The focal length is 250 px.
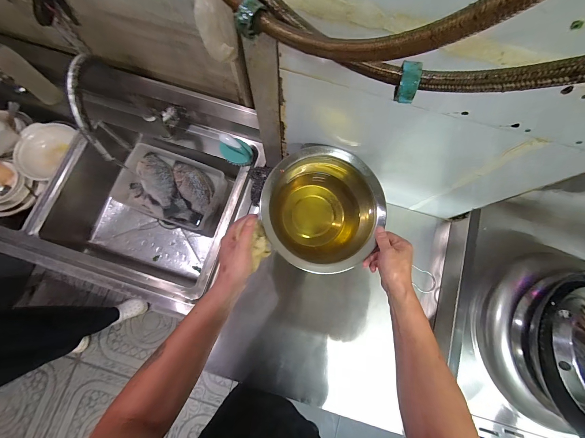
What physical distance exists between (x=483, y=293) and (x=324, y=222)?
0.49m

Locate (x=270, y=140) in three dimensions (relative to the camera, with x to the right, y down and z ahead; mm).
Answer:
(-53, -188, 603)

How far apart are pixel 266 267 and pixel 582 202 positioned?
101.4 centimetres

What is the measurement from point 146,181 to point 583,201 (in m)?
1.44

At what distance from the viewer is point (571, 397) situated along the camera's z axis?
0.53m

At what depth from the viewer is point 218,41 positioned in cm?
42.8

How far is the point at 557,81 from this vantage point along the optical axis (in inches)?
5.25

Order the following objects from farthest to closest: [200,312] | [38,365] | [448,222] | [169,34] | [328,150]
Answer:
[38,365] > [448,222] > [169,34] > [328,150] > [200,312]

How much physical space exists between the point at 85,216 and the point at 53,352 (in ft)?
3.01

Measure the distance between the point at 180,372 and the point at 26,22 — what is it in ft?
3.48

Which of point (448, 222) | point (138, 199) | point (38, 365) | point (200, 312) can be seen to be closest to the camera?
point (200, 312)

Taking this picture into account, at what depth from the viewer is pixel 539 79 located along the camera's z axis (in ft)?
0.45

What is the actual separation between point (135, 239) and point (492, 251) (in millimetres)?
1179

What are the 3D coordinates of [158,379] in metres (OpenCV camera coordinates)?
(-0.198, 0.237, 0.373)

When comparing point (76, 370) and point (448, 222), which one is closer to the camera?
point (448, 222)

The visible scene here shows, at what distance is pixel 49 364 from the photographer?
1.28 metres

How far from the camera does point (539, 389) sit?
0.58 metres

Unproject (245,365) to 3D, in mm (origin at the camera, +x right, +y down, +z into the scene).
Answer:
(-123, 387, 662)

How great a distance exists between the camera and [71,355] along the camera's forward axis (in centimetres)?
132.1

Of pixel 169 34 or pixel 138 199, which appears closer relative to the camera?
pixel 169 34

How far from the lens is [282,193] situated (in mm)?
630

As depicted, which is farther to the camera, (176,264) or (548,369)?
(176,264)

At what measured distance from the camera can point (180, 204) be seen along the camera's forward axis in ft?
3.00
